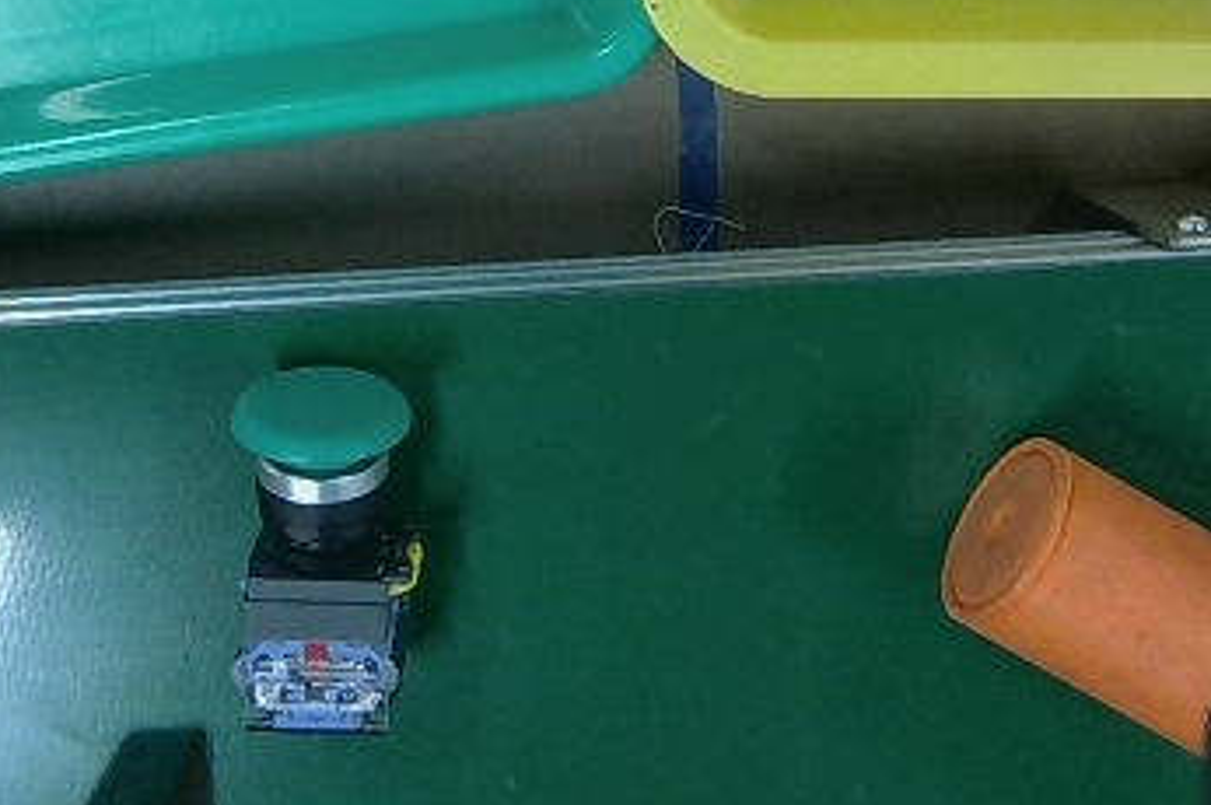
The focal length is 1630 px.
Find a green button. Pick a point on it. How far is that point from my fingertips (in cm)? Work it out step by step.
Where the fingertips would meet: pixel (697, 754), depth ≈ 16.0 cm
Green button: pixel (316, 421), depth ≈ 36.1 cm
Forward = object depth − fingertip depth = 36.1 − 16.0 = 20.1 cm
Right of the fingertips ≈ -7.0 cm
Down from the fingertips ≈ -0.1 cm
Total distance = √(forward² + right² + down²) = √(20.1² + (-7.0)² + (-0.1)²) = 21.3 cm
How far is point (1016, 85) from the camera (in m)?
0.401
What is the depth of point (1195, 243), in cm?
37.2
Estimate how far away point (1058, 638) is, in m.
0.356
